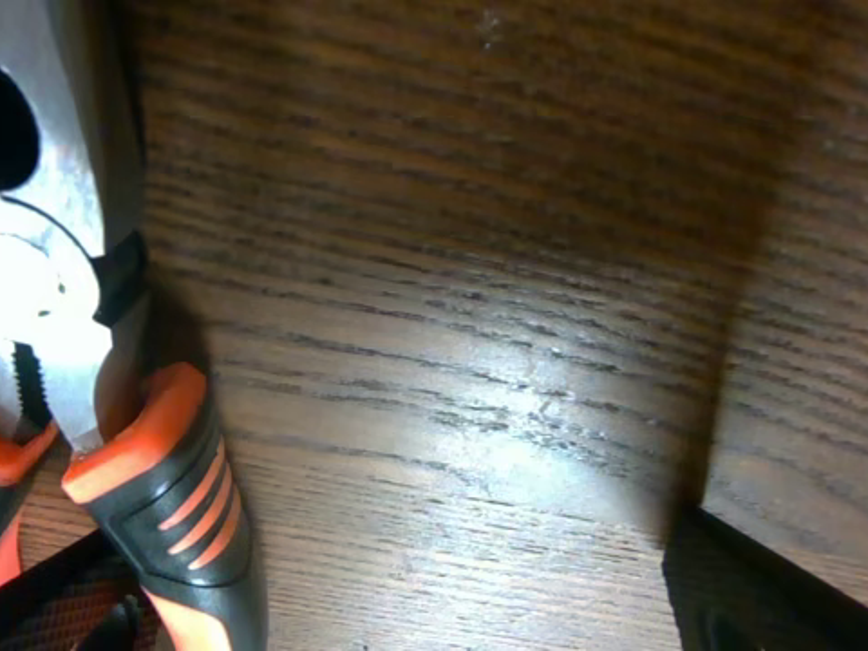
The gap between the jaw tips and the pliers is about 7.5cm.
